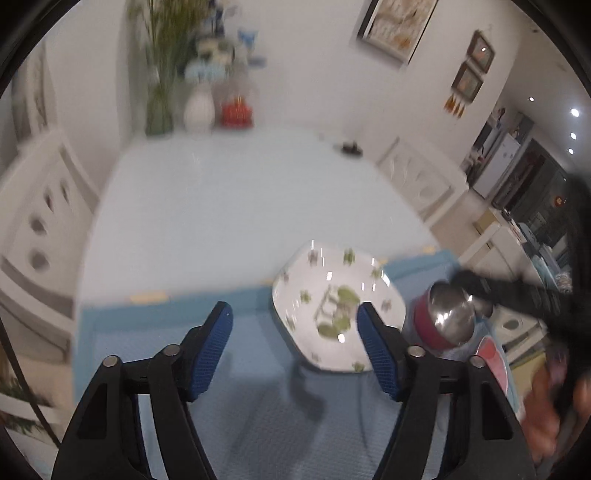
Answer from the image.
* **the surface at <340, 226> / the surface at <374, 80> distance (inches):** 26.6
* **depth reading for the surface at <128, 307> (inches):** 8.5
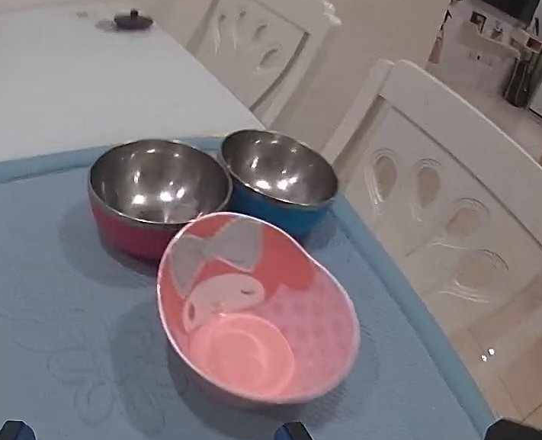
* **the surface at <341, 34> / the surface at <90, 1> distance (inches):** 29.4
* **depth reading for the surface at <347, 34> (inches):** 53.5
